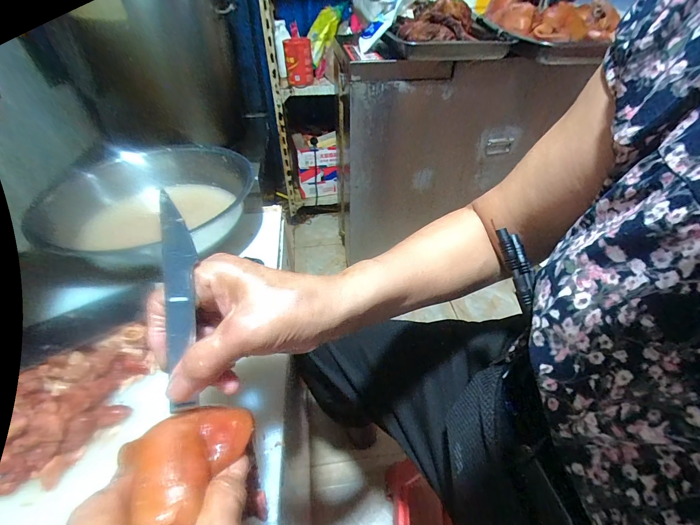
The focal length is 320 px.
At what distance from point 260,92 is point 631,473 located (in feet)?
5.703

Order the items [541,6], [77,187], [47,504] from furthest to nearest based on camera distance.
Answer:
[541,6]
[77,187]
[47,504]

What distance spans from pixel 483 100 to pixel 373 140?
1.079 ft

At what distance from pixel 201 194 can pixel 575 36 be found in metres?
0.942

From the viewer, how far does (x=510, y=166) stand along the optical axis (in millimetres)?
1072

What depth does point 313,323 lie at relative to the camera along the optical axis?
0.670ft

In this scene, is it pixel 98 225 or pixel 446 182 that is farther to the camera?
pixel 446 182

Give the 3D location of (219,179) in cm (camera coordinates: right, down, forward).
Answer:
(-23.1, -14.7, 57.1)

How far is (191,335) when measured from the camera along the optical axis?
205 millimetres

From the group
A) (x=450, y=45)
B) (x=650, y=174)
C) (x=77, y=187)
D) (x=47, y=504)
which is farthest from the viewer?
(x=450, y=45)

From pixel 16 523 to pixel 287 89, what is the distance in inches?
53.17

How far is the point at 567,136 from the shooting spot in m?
0.236

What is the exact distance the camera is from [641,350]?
0.160 metres

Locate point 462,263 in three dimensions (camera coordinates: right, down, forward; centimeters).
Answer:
(10.4, 0.1, 30.0)

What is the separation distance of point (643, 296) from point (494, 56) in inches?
35.36

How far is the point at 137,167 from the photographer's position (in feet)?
1.768

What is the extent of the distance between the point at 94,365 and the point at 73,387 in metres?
0.025

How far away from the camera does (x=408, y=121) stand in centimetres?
92.6

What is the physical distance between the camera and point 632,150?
0.599 ft

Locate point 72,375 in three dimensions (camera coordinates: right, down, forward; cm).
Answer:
(-25.3, 10.3, 29.4)

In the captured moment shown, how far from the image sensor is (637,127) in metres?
0.178

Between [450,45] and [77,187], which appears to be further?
[450,45]

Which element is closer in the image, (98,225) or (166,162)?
(98,225)
